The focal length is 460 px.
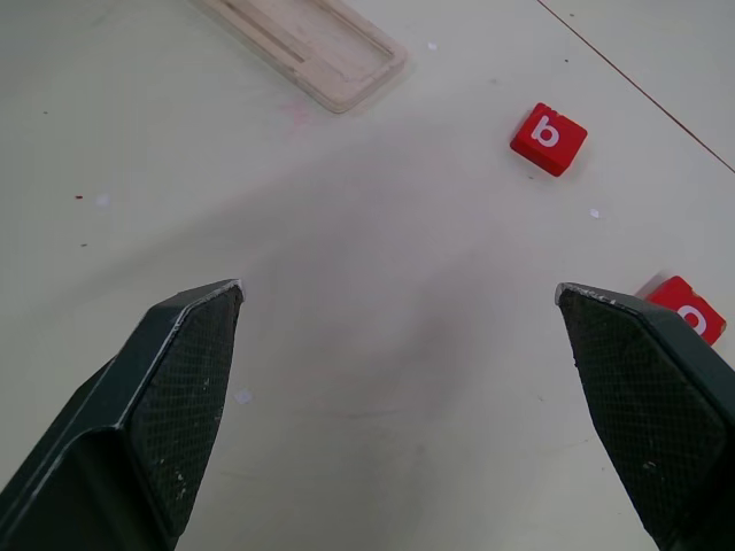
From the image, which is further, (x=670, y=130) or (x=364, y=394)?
(x=670, y=130)

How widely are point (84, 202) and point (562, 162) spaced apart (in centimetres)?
21.9

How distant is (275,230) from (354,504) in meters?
0.109

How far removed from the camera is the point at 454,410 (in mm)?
166

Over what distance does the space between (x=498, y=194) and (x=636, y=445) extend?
16.2 cm

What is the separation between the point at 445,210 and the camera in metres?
0.211

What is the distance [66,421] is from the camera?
0.056 metres

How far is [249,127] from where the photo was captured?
8.46 inches

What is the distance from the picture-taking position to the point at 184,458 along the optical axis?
70 millimetres

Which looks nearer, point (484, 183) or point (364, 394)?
point (364, 394)

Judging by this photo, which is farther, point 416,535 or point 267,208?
point 267,208

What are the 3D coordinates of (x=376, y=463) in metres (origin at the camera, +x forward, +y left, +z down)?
(0.155, -0.005, 0.064)

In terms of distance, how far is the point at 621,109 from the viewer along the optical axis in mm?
258

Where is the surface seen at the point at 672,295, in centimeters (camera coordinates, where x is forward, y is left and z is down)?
(19.5, -13.5, 0.9)

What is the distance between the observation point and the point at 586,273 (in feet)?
0.670

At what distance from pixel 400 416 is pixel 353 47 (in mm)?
196

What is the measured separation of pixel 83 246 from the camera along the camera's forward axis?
178mm

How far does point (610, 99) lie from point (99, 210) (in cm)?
27.4

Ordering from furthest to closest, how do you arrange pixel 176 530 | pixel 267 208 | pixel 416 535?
pixel 267 208
pixel 416 535
pixel 176 530

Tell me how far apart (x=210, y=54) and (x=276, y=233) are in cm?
11.3

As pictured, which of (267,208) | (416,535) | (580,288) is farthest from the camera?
(267,208)

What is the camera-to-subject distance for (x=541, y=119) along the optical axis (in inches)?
9.11

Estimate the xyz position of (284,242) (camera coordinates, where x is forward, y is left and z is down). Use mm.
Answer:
(189, 32, -14)
